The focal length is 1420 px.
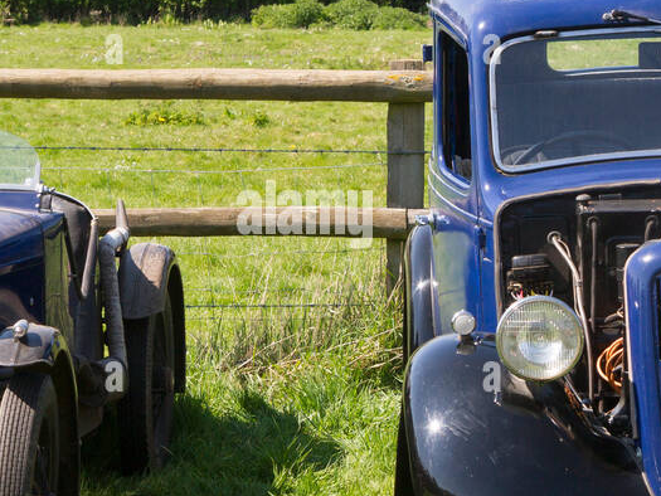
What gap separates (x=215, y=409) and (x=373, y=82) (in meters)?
1.71

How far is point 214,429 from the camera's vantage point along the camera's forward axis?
6.33 m

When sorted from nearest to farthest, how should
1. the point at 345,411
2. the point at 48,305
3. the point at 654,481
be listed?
the point at 654,481
the point at 48,305
the point at 345,411

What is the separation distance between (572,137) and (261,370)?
2562 mm

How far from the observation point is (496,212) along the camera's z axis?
4.60 m

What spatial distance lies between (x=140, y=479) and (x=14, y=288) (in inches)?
45.3

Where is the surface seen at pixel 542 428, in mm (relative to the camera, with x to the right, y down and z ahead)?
(588, 503, 3950)

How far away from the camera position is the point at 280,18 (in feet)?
101

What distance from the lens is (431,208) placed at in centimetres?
562

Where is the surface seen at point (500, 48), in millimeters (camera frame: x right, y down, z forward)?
(584, -686, 4903)

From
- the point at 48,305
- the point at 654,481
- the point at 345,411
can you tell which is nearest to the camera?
the point at 654,481

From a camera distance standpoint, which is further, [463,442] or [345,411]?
[345,411]

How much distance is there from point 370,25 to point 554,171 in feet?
85.0

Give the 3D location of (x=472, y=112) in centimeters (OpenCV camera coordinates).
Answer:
(49, -47, 491)

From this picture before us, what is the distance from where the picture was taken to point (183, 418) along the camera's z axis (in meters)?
6.48

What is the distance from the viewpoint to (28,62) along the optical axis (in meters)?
21.6

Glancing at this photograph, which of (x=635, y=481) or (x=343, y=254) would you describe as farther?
(x=343, y=254)

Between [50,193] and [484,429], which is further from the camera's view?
[50,193]

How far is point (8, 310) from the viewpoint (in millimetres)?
4903

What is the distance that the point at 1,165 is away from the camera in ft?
18.0

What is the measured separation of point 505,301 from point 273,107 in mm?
12865

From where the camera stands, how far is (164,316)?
6225 mm

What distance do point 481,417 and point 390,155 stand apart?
3201mm
